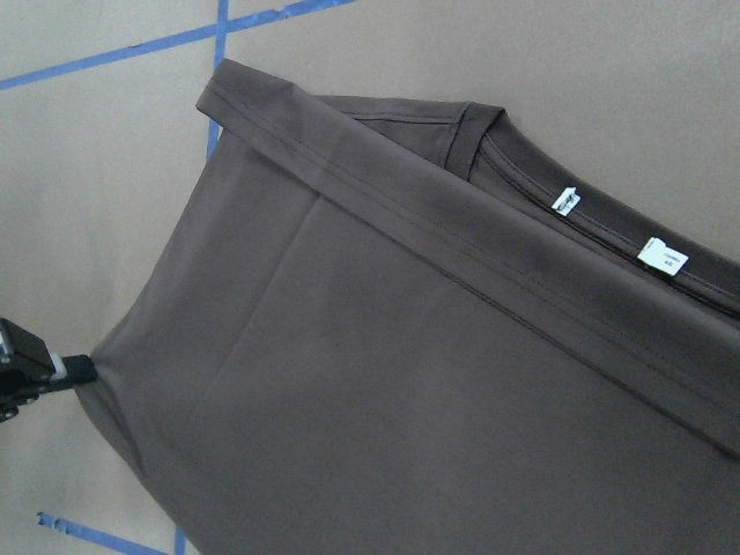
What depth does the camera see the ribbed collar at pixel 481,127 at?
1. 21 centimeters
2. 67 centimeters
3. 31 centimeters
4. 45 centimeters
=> 3
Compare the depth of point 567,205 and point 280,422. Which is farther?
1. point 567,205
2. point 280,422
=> 2
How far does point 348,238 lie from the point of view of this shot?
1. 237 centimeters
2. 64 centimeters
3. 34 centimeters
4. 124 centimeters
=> 3
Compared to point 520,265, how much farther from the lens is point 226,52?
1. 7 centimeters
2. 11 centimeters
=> 2
